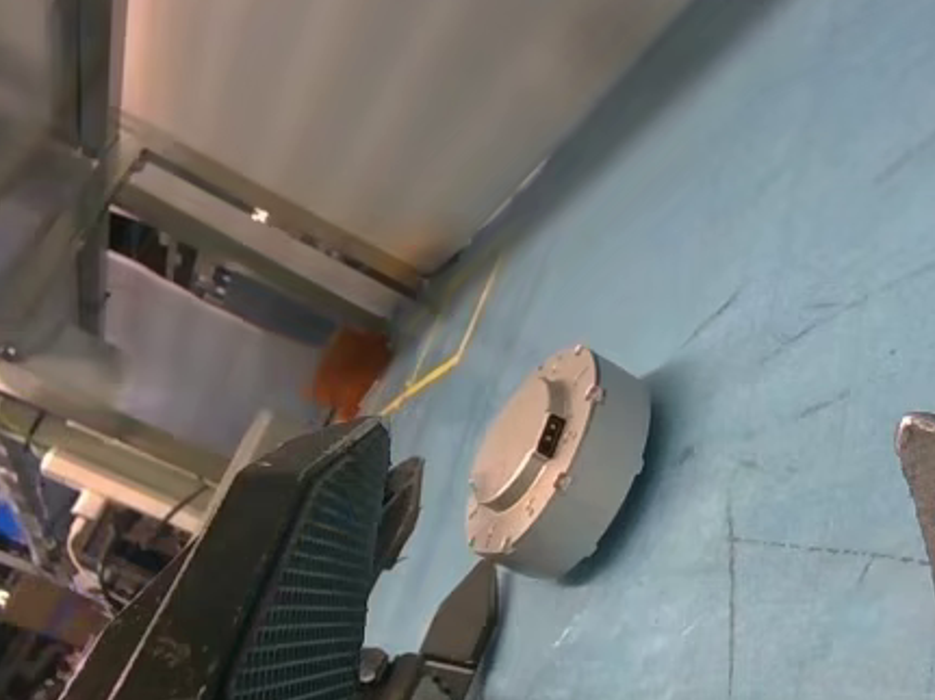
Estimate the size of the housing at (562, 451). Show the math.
True span ≈ 9.8 cm
Edge pixels: (501, 564), (611, 363)
Apparent span = √((611 - 501)² + (564 - 363)²) = 229 px
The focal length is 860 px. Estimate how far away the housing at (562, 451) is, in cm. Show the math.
Depth = focal length · true span / apparent span = 860 · 9.8 / 229 = 36.8 cm
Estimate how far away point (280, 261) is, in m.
1.108
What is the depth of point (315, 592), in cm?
7.7
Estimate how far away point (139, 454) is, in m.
1.052
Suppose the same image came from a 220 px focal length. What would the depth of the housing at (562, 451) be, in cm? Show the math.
Depth = focal length · true span / apparent span = 220 · 9.8 / 229 = 9.4 cm
